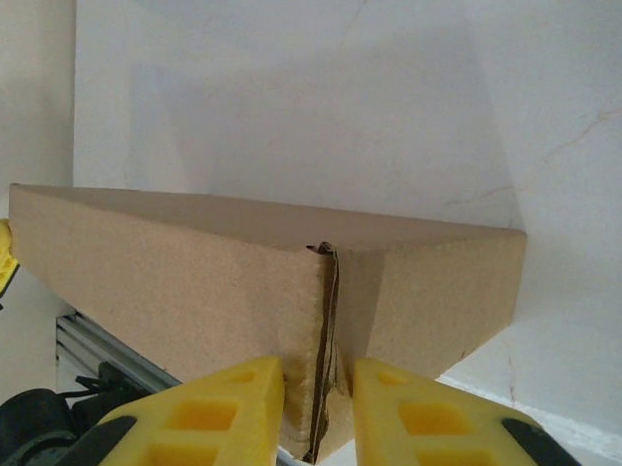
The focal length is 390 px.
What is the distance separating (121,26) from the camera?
19.76 inches

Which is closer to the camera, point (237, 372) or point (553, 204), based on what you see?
point (237, 372)

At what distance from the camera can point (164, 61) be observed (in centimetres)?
43.2

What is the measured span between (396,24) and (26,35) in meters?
0.672

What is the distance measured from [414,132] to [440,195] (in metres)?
0.042

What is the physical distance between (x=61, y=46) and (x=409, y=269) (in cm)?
79.5

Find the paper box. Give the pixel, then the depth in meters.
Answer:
(164, 286), 0.125 meters

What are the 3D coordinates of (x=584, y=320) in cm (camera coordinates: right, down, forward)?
(12.9, 4.1, 18.2)

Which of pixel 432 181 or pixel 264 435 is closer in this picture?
pixel 264 435

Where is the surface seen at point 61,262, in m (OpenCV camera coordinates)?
(-0.126, 0.015, 0.197)

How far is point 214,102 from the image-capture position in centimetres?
37.2

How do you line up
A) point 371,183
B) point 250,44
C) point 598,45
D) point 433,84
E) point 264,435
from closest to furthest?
point 264,435
point 598,45
point 433,84
point 371,183
point 250,44

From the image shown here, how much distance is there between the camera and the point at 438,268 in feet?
0.391

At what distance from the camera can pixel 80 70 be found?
60.1 centimetres

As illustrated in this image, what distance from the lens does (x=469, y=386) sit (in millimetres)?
218

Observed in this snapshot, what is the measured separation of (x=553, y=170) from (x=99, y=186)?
1.853 feet

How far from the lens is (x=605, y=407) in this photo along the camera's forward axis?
17.7 centimetres

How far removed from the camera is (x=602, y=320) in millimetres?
178
